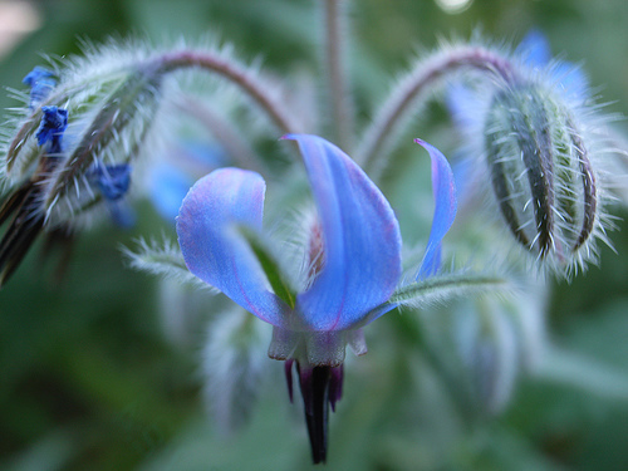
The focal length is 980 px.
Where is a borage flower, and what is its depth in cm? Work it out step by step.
Position in the image: (330, 263)
Edges: (285, 137), (323, 461)
Apparent span = √((323 - 285)² + (461 - 137)²) = 326 px
Physical span ≈ 2.1 cm
Distance from the camera = focal length · physical span / apparent span = 980 · 2.1 / 326 = 6.3 cm
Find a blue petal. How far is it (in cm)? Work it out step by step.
Position in the image: (347, 240)
Edges: (337, 147), (357, 323)
Apparent span = √((357 - 337)² + (323 - 147)²) = 177 px
Physical span ≈ 1.1 cm
Distance from the camera = focal length · physical span / apparent span = 980 · 1.1 / 177 = 6.1 cm
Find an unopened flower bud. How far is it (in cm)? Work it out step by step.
Position in the image: (540, 173)
Edges: (515, 86), (568, 265)
Apparent span = √((568 - 515)² + (265 - 86)²) = 187 px
Physical span ≈ 1.3 cm
Distance from the camera = focal length · physical span / apparent span = 980 · 1.3 / 187 = 6.8 cm
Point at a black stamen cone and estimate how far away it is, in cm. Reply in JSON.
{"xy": [318, 402], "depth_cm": 6.9}
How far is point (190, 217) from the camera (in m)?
0.062
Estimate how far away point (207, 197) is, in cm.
6.1
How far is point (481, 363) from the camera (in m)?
0.092
